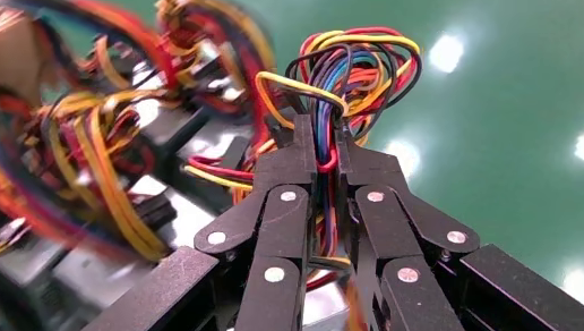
Using depth, how far is the spot at <40, 139> from the spot at <60, 152>?

Straight line: 0.017 meters.

What is the distance between the spot at <88, 155> and the spot at <153, 86>, measured point to point?

Estimated: 0.108 meters.

What is the depth value of the spot at <120, 177>?

Approximately 0.325 meters.

how far between the spot at <86, 191> and the spot at <14, 278>

~0.071 meters

please estimate depth for the spot at <88, 155>

Close to 0.276 meters.

